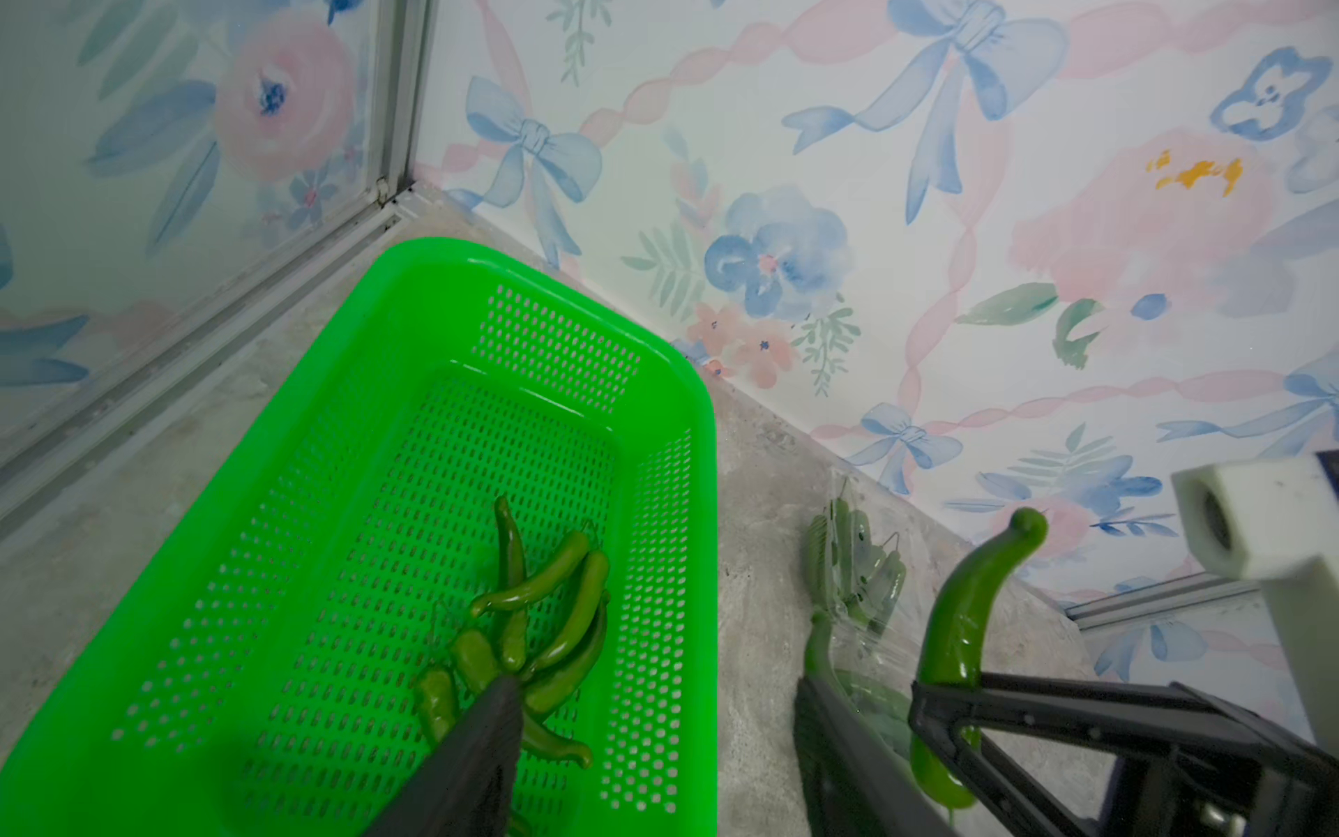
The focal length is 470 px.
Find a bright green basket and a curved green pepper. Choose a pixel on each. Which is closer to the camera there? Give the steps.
Bright green basket: pixel (230, 713), depth ≈ 22.9 cm
Curved green pepper: pixel (518, 597), depth ≈ 29.9 cm
Depths: 22.9 < 29.9
Closer: bright green basket
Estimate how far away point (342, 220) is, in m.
0.456
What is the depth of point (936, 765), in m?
0.154
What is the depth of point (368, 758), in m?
0.249
